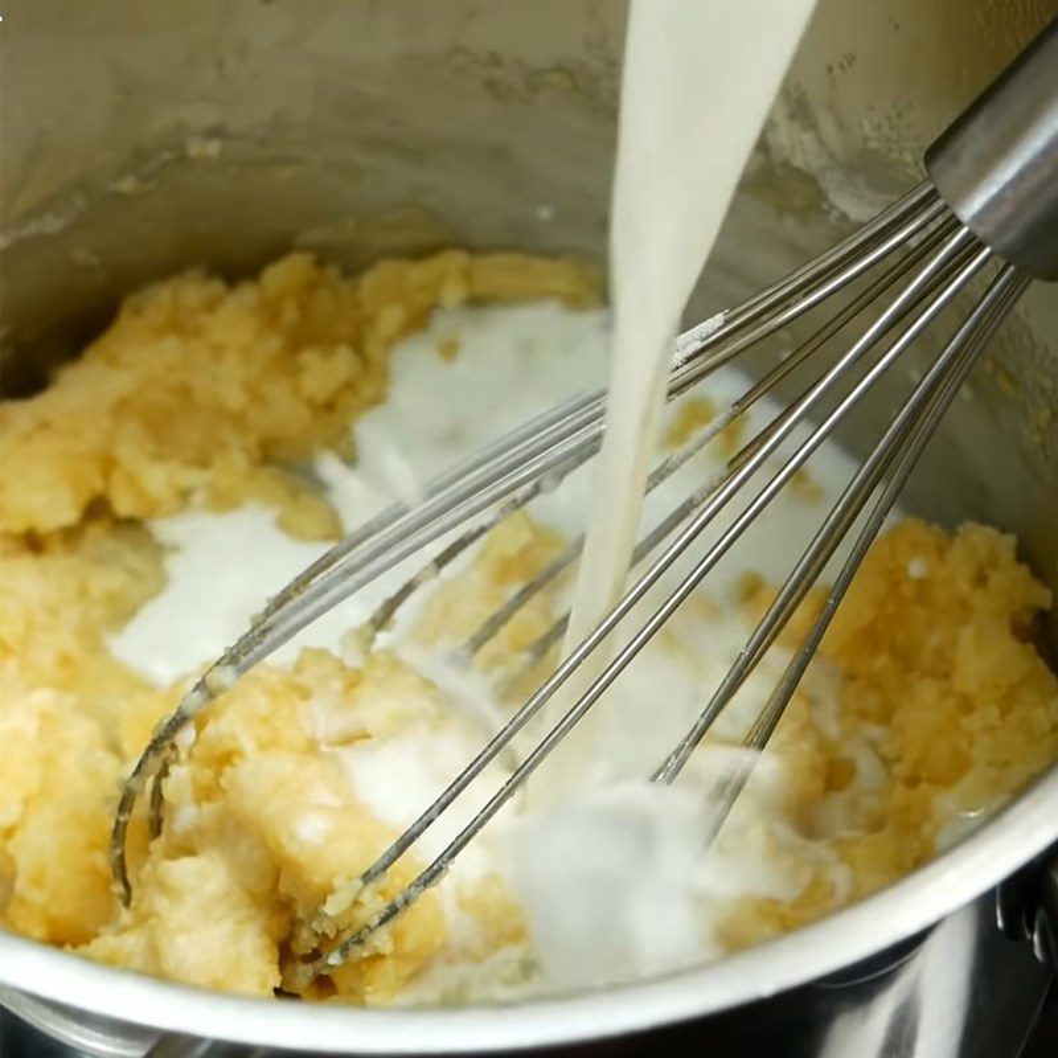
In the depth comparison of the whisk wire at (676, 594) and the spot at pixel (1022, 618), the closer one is the whisk wire at (676, 594).
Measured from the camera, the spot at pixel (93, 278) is 342 millimetres away.
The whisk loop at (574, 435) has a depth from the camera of 280 millimetres.
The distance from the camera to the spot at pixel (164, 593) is 327 millimetres.
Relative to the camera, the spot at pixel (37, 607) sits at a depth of 312 millimetres.
